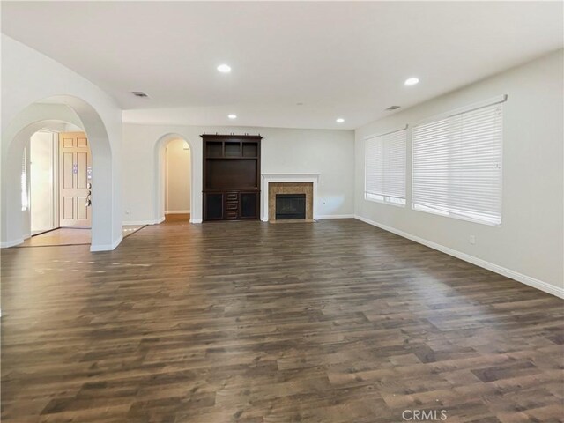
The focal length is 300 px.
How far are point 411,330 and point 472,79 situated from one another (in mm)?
3601

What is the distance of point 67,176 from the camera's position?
742 centimetres

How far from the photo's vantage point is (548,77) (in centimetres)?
325

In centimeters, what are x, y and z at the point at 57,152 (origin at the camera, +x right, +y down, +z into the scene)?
(-545, -144, 724)

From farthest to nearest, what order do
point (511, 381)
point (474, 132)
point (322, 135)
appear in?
1. point (322, 135)
2. point (474, 132)
3. point (511, 381)

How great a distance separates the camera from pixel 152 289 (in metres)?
3.35

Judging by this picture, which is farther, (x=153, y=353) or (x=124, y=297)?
(x=124, y=297)

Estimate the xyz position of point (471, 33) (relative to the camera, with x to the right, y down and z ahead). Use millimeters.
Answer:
(1768, -1661, 2789)

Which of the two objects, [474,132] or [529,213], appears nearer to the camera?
[529,213]

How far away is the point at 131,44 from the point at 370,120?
5.67 m

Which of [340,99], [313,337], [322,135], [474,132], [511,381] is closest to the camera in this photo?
[511,381]

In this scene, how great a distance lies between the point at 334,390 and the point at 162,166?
324 inches

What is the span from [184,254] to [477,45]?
472cm

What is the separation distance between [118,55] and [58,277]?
278cm

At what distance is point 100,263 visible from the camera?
4352 millimetres

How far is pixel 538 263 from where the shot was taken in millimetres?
3387

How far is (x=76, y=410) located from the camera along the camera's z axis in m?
1.59

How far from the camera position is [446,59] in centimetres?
342

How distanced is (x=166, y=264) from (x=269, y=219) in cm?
449

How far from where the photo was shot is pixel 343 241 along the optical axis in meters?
5.81

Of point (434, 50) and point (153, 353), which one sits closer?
point (153, 353)

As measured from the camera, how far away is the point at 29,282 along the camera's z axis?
3.53m

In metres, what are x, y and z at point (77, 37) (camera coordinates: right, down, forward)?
(-1.98, -1.69, 2.89)
